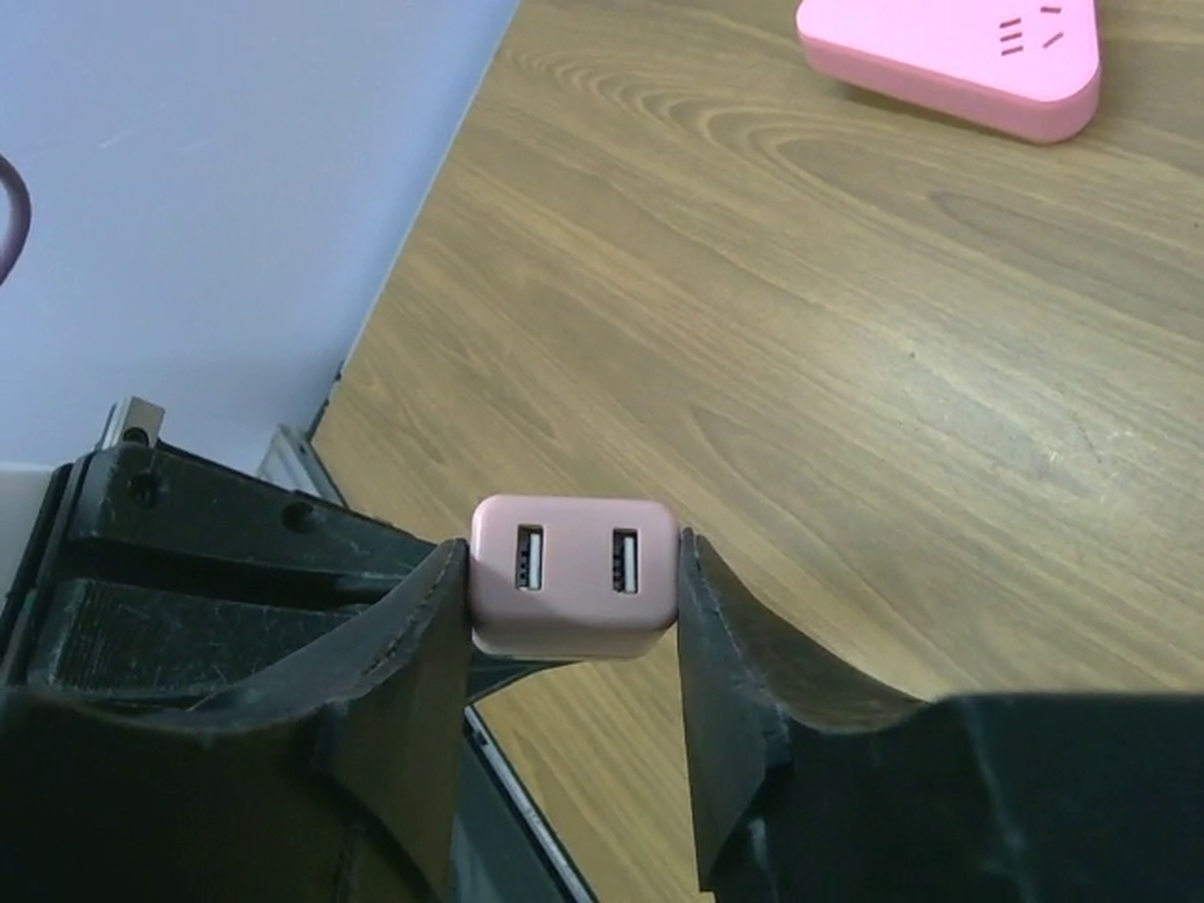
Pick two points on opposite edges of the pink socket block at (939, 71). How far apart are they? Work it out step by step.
Real size ≈ 12.2 cm
Edges: (821, 71), (1099, 71)
Size in pixels = 1099 - 821 = 278 px
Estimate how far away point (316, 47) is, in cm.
57.5
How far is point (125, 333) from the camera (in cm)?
61.3
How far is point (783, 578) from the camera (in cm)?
36.1
